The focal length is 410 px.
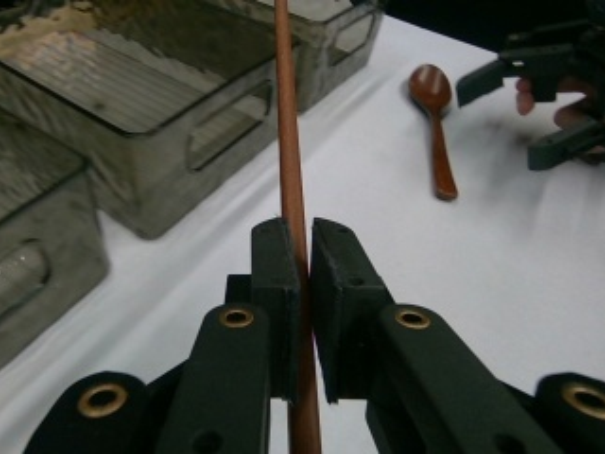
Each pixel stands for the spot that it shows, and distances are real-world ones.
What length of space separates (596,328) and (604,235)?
95mm

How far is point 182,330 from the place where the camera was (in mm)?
205

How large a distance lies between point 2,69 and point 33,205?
107mm

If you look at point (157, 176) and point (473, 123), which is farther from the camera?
point (473, 123)

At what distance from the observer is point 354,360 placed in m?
0.079

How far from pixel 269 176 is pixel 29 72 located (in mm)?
231

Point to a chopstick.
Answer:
(288, 142)

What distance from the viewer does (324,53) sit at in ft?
1.072

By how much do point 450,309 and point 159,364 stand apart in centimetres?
16.6

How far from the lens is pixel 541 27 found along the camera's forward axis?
13.44 inches

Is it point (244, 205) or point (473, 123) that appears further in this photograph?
point (473, 123)

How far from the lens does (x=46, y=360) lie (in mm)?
180

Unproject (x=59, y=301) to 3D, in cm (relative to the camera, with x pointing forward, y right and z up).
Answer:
(18.6, -11.7, -3.6)

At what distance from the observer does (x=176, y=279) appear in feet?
0.733

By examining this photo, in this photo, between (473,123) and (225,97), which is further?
(473,123)

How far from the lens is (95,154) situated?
202mm

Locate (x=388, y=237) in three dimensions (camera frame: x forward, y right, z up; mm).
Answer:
(278, 56, -7)

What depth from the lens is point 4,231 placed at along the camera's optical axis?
0.138m
